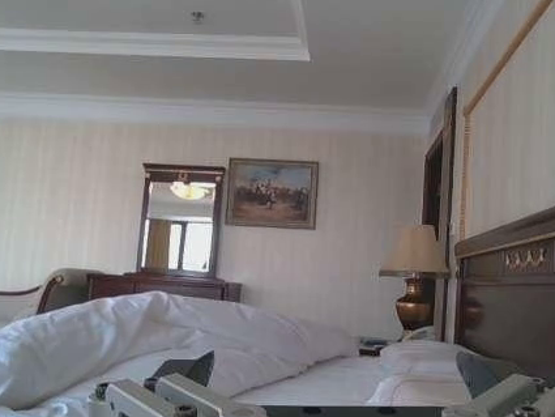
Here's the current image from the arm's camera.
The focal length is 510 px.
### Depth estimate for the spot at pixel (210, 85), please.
About 4.313m.

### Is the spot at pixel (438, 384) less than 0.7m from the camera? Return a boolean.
false

